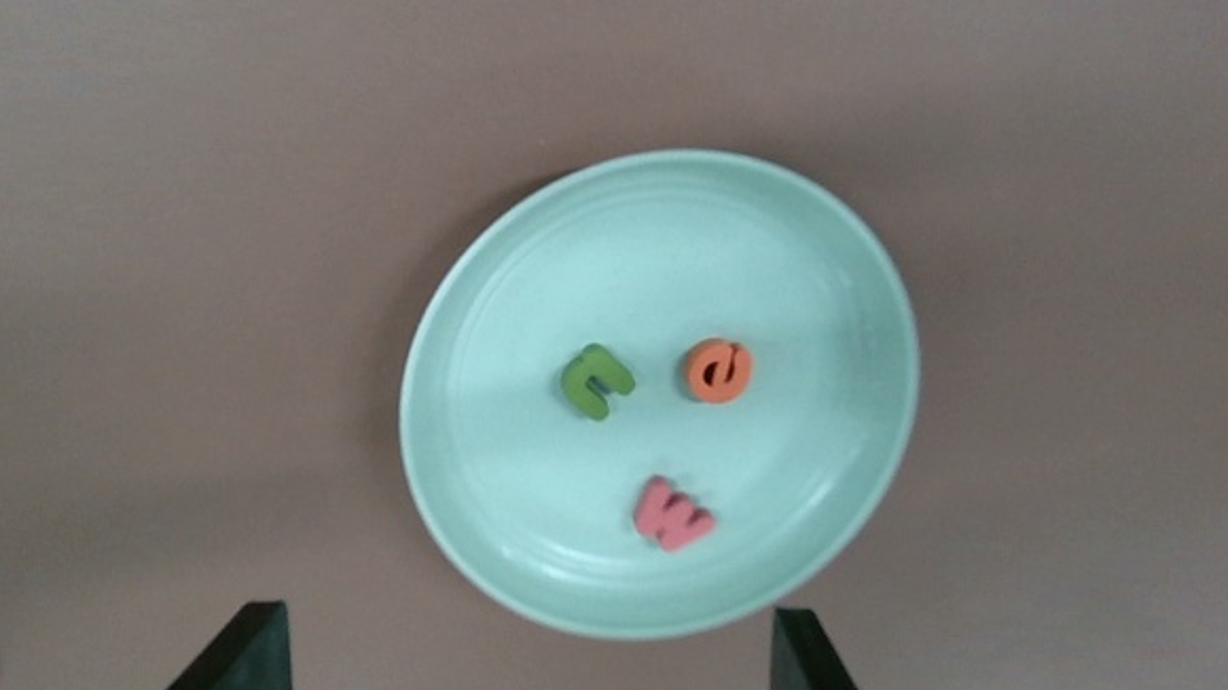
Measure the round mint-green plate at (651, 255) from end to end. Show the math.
Physical size ≈ 19.8 cm
Endpoints: (421, 513), (896, 275)
Apparent size = √((896 - 421)² + (513 - 275)²) = 531 px
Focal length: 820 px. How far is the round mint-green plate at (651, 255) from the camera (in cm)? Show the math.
Distance from the camera = focal length · physical size / apparent size = 820 · 19.8 / 531 = 30.6 cm
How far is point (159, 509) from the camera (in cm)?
31.8
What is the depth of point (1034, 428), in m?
0.37
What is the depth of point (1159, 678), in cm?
43.7
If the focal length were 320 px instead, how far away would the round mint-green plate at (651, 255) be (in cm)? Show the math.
Distance from the camera = focal length · physical size / apparent size = 320 · 19.8 / 531 = 11.9 cm
